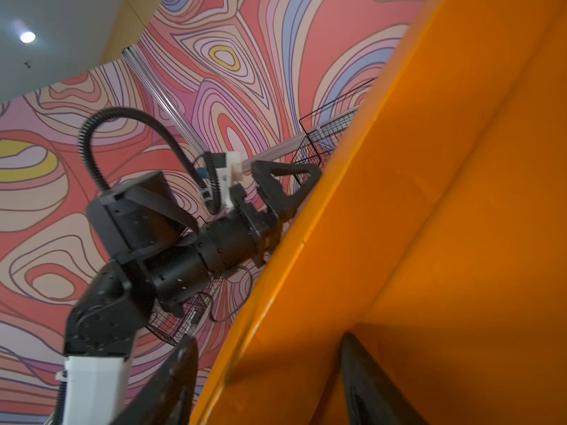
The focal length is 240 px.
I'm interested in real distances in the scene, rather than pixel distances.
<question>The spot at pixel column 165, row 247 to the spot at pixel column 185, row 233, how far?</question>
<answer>It comes to 0.043 metres.</answer>
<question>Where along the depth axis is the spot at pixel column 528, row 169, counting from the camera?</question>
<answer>0.071 metres from the camera.</answer>
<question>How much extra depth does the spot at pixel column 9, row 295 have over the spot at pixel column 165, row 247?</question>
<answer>Looks like 0.339 metres.</answer>
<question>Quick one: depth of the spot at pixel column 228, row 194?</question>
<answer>Maybe 0.273 metres.</answer>
